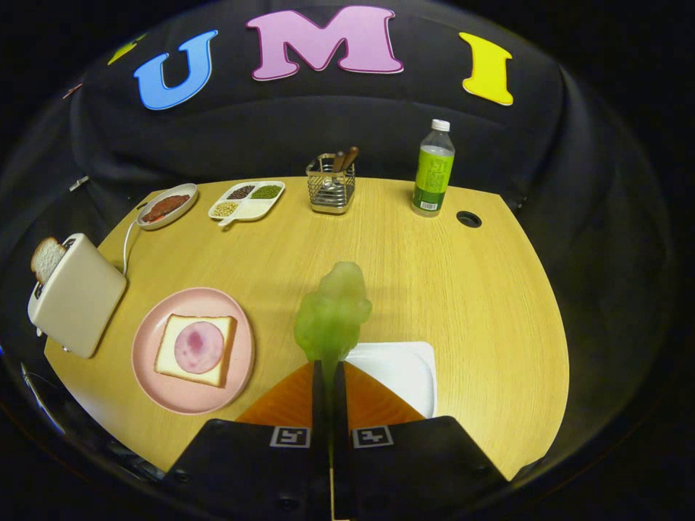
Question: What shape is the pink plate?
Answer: Round

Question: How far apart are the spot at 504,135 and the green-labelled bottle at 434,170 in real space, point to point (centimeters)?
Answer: 38.7 centimetres

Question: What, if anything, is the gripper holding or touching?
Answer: The gripper is holding a pale green, leafy-looking item that resembles lettuce.

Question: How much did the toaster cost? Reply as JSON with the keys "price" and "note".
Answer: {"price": null, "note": "The photo doesn't show what the toaster cost, so I can't tell."}

